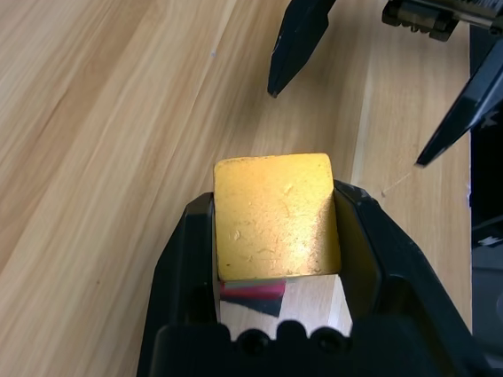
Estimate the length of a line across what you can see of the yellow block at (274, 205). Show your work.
Real size ≈ 4.0 cm
Edges: (272, 156), (279, 277)
Size in the image = √((279 - 272)² + (277 - 156)²) = 121 px
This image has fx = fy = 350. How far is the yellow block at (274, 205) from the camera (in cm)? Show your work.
Distance from the camera = focal length · real size / size in the image = 350 · 4.0 / 121 = 11.6 cm
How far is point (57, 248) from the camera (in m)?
0.24
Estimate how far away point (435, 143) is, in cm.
15.3
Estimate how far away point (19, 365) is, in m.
0.21
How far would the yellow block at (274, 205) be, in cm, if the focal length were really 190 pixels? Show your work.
Distance from the camera = focal length · real size / size in the image = 190 · 4.0 / 121 = 6.3 cm
